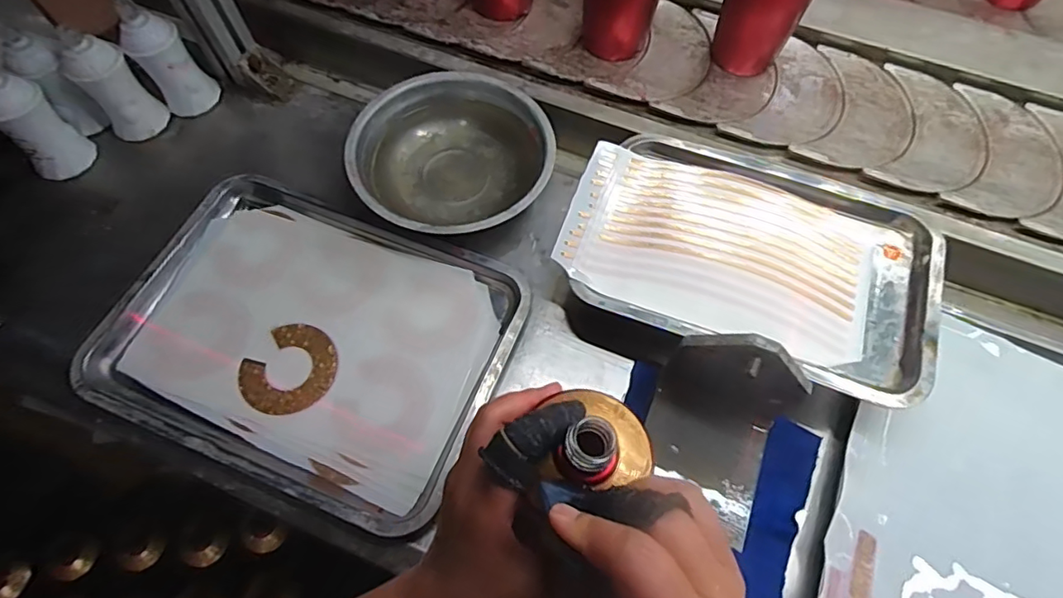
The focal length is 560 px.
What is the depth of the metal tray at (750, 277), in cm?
50.1
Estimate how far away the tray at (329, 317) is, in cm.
51.5
